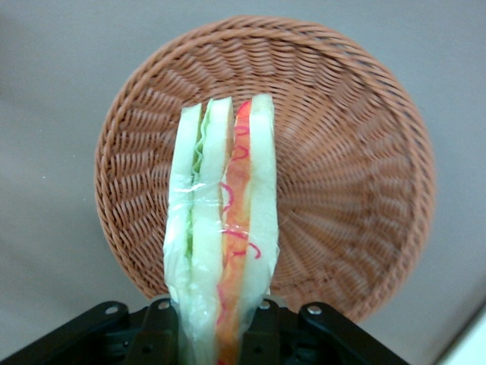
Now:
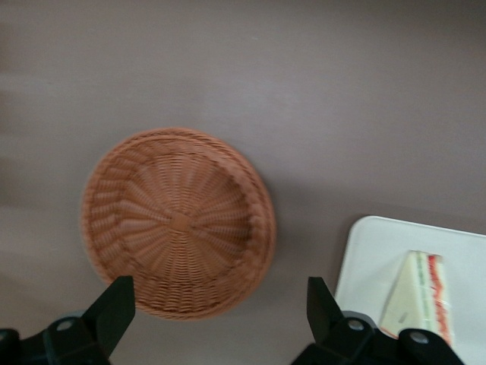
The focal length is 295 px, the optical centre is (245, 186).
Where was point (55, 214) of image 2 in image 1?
[57, 124]
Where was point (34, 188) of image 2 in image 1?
[32, 75]
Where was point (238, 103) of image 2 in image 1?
[412, 19]
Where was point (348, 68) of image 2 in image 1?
out of view
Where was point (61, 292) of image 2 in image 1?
[43, 239]
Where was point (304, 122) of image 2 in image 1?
out of view
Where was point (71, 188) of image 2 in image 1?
[90, 91]
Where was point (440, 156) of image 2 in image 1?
out of view
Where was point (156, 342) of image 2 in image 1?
hidden
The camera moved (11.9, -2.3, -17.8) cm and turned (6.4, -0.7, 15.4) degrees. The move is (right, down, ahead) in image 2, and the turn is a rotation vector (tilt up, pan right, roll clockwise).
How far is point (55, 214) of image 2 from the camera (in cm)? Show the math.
Match in image 1: (57, 124)
Lens distortion: small
With the camera's turn undone = (57, 124) rotated by (-6.4, 0.7, -15.4) degrees = (58, 208)
Shift in y = 208 - 214 = -6 px, too small to triangulate
Depth: about 50.4 cm
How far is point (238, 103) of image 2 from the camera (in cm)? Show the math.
Match in image 1: (412, 19)
Lens distortion: small
With the camera's turn undone = (412, 19) rotated by (-6.4, 0.7, -15.4) degrees = (363, 23)
Shift in x = 363 - 238 = 125 px
Pixels from centre = 363 - 245 = 118 px
Depth = (focal length * move right - pixels from centre * move ahead) / shift = (295 * 11.9 - 118 * (-17.8)) / 125 = (3510.5 - (-2100.4)) / 125 = 5610.9 / 125 = 44.9 cm
